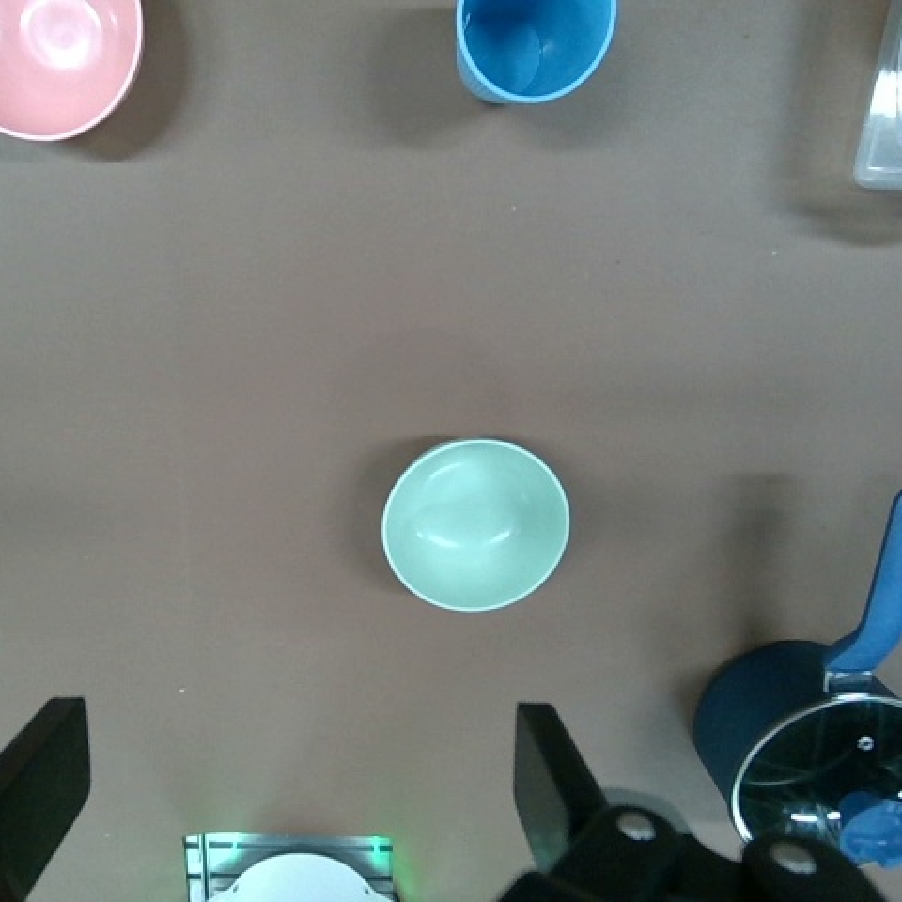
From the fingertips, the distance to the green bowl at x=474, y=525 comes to 41.7 cm.
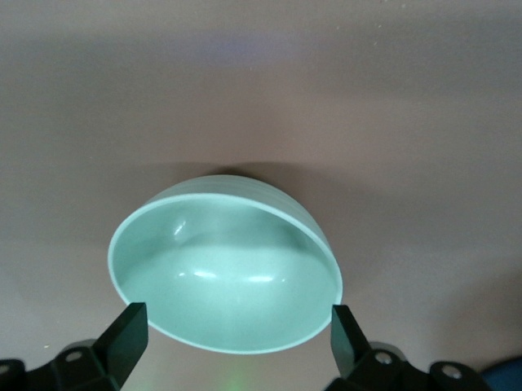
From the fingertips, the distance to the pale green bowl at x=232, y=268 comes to 7.0 cm.
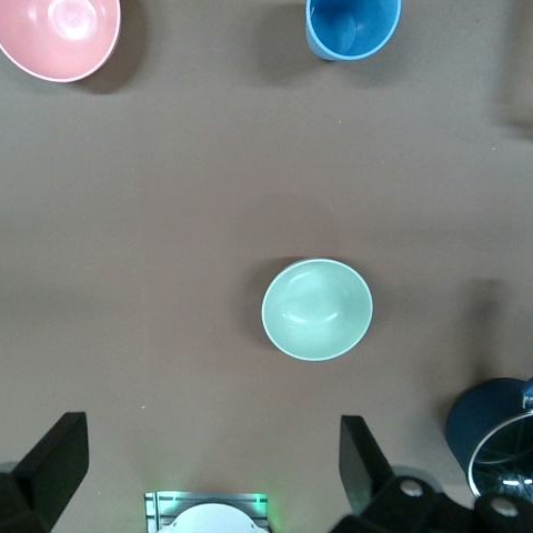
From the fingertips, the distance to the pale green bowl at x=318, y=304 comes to 41.7 cm.
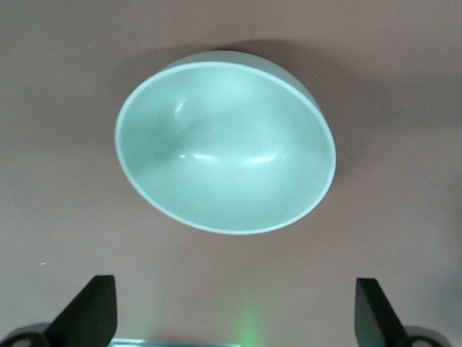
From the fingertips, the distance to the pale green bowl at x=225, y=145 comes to 14.7 cm.
